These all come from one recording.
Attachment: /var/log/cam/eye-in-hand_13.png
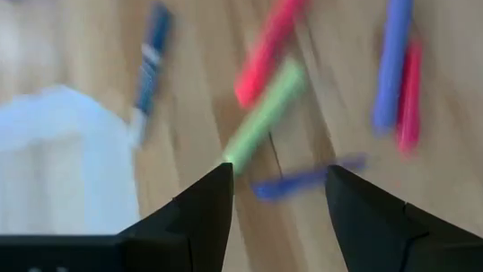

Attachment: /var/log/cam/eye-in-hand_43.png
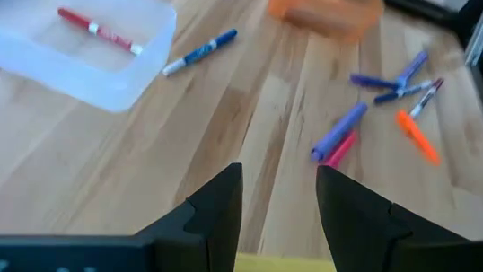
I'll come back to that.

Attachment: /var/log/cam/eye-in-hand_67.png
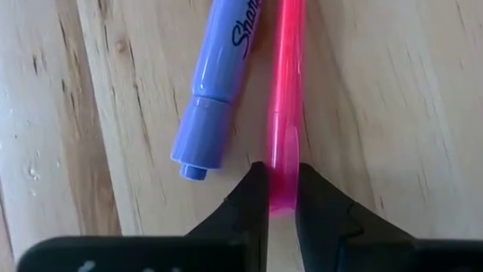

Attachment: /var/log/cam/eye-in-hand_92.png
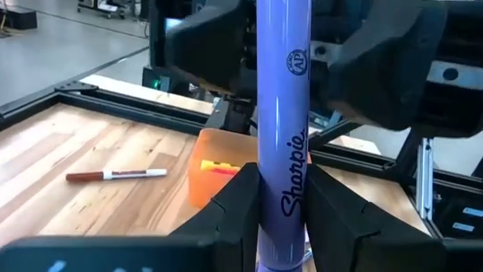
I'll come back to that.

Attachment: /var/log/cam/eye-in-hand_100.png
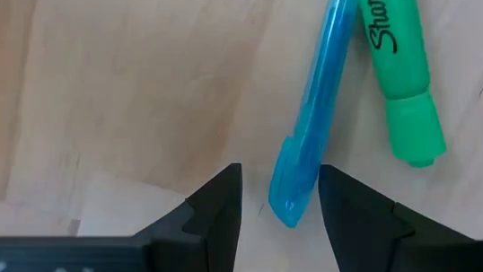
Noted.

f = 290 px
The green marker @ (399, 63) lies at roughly 9.4 centimeters from the camera.
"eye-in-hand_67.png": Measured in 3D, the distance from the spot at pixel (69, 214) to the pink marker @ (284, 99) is 8.9 centimeters.
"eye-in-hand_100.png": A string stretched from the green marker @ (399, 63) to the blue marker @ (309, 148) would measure 4.2 centimeters.
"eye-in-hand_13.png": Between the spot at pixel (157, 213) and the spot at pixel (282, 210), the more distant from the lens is the spot at pixel (282, 210).
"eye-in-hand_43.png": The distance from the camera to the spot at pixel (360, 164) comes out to 34.3 centimeters.
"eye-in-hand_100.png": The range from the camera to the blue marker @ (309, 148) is 10.5 centimeters.
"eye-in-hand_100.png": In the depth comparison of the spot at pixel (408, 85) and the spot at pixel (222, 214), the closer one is the spot at pixel (222, 214).
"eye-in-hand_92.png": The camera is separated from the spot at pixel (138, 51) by 406.7 centimeters.
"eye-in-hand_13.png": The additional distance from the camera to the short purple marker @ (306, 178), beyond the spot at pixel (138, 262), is 18.6 centimeters.
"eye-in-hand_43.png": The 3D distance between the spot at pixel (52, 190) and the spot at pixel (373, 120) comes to 37.6 centimeters.
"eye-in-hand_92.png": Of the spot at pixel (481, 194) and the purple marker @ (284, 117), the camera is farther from the spot at pixel (481, 194).
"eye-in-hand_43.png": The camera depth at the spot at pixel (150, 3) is 33.7 centimeters.
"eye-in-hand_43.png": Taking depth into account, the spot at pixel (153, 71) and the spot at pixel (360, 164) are 26.7 centimeters apart.
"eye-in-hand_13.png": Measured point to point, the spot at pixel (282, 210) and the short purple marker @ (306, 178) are 3.1 centimeters apart.
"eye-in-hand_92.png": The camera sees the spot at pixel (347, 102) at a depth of 8.3 centimeters.
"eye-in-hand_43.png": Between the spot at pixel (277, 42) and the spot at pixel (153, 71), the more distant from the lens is the spot at pixel (277, 42).
